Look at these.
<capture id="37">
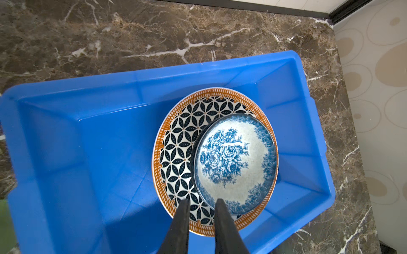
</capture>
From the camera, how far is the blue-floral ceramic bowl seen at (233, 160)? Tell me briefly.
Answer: Around 0.223m.
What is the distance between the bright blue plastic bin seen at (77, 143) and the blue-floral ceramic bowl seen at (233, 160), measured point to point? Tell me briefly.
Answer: Roughly 0.221m.
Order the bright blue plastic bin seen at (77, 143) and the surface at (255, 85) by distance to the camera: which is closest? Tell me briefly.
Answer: Looks like the bright blue plastic bin seen at (77, 143).
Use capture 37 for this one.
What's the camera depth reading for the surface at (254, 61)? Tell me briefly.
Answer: 0.203m or so.
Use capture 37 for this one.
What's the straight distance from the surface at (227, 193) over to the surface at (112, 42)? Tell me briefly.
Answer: About 0.286m apart.
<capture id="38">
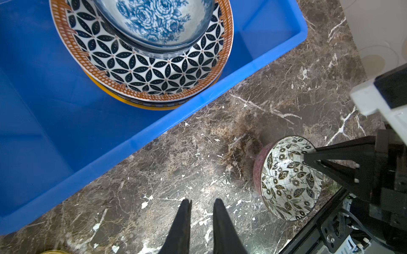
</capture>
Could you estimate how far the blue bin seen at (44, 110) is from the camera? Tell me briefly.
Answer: Maybe 0.179m.
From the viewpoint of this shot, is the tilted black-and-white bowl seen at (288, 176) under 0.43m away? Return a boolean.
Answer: true
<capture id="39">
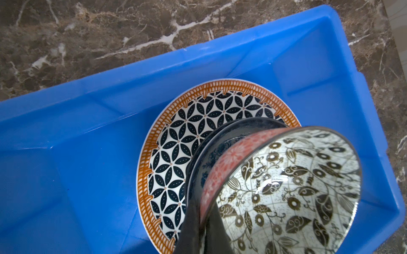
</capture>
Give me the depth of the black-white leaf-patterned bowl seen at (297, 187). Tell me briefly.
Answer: Maybe 0.128m.
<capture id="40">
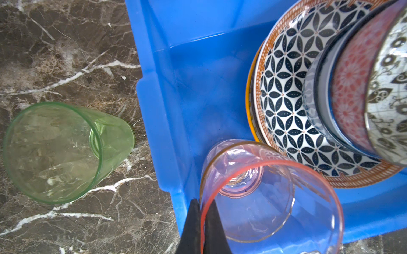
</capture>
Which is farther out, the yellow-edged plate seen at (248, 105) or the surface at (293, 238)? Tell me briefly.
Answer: The more distant is the yellow-edged plate seen at (248, 105).
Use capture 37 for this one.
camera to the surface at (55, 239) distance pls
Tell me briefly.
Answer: 0.122m or so.
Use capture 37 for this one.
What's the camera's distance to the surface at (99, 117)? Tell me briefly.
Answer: The camera is 0.214m from the surface at (99, 117).
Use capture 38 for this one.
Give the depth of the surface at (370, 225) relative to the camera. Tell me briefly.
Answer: It's roughly 0.282m from the lens.
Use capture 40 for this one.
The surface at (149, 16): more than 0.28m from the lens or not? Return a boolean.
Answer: false
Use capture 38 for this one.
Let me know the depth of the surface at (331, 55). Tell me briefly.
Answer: 0.346m or so.
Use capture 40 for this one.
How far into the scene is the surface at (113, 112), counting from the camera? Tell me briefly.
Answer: The surface at (113, 112) sits about 0.211m away.
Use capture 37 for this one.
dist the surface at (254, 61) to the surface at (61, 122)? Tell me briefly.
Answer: Somewhere around 0.257m.
